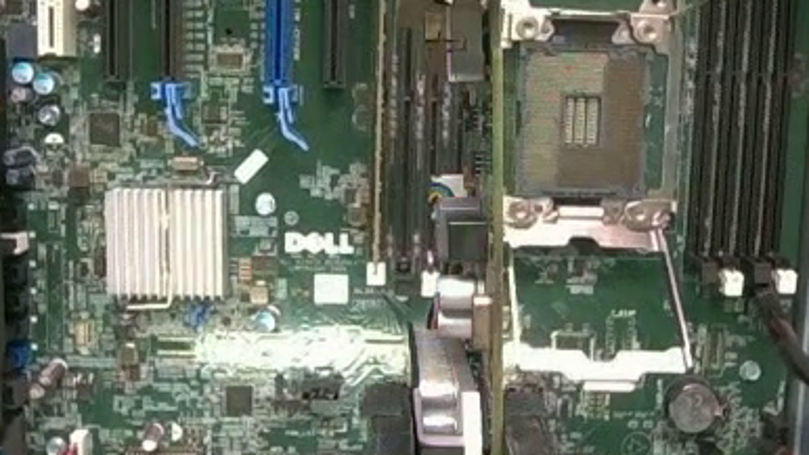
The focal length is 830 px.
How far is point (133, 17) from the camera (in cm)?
31.0
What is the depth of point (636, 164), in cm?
32.1
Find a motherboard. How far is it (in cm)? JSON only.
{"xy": [271, 160], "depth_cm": 31.7}
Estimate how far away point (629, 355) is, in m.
0.282
